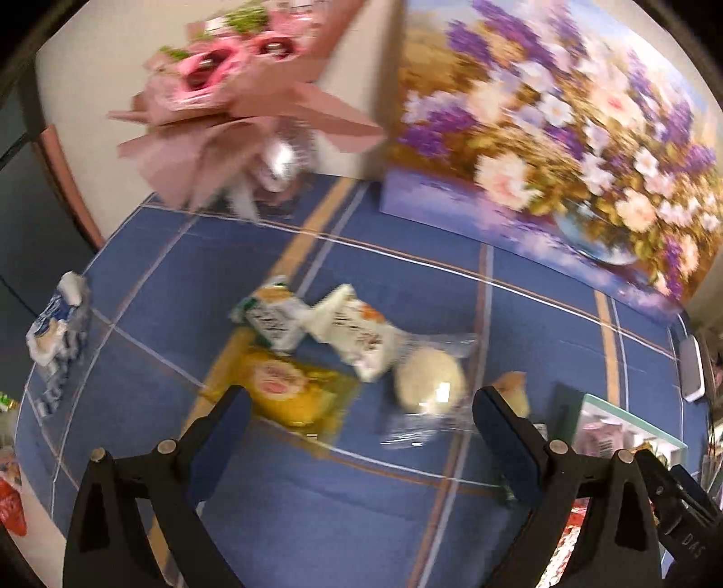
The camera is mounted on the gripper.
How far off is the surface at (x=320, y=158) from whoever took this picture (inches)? 15.9 in.
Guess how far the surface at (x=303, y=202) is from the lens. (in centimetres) 38.1 cm.
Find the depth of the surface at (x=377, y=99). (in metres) 0.305 m.
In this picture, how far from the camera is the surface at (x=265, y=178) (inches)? 9.7 in.
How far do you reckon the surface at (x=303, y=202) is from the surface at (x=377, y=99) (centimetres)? 18.8 cm.
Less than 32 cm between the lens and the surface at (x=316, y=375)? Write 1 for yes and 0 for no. 1
